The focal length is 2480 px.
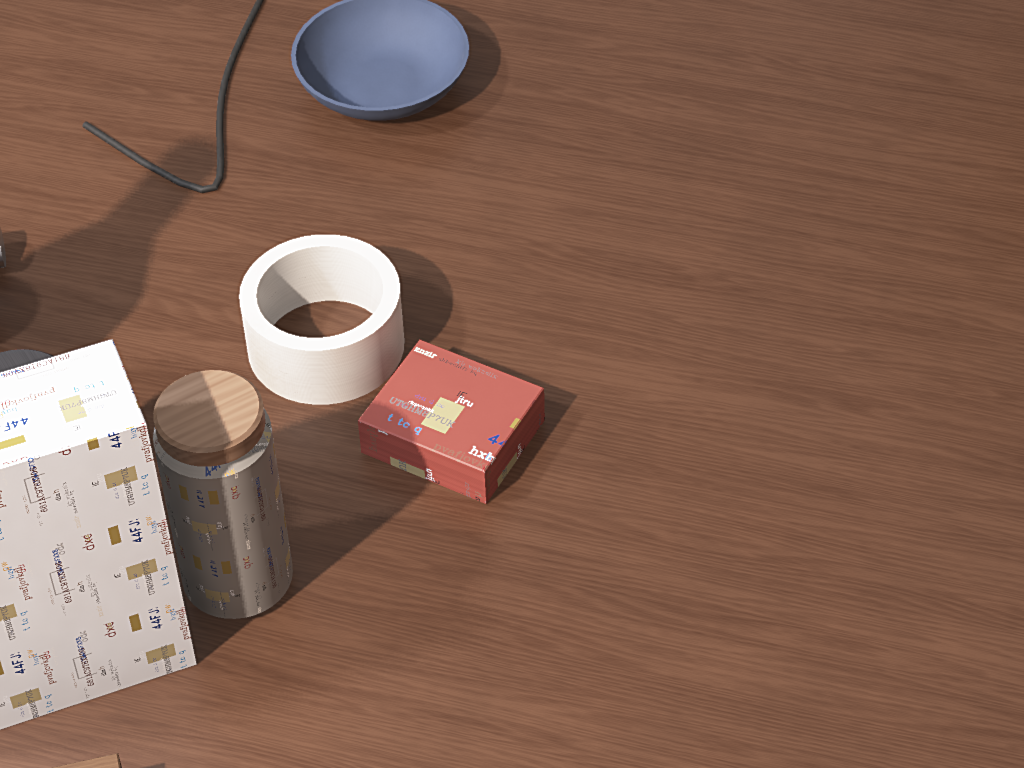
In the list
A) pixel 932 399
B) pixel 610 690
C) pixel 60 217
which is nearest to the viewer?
pixel 610 690

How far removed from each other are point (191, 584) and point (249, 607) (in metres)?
0.034

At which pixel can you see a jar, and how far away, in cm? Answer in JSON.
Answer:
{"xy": [222, 493], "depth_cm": 129.1}

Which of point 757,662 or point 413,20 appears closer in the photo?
point 757,662

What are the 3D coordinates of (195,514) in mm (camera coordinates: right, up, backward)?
(-167, -69, -1306)

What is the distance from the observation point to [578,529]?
55.71 inches

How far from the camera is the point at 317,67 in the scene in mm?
1667

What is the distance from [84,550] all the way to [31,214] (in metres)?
0.403

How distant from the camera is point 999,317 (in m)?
1.516

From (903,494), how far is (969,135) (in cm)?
31.0

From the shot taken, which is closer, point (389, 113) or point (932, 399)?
point (932, 399)

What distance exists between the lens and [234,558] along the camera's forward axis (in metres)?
1.332

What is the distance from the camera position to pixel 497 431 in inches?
56.12

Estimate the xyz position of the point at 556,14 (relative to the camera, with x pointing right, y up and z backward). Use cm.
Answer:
(3.1, 25.6, -171.6)

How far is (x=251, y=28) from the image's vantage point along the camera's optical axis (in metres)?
1.714

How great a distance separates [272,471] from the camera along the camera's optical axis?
1312mm

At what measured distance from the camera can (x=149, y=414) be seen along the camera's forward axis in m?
1.481

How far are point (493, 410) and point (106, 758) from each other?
1.017ft
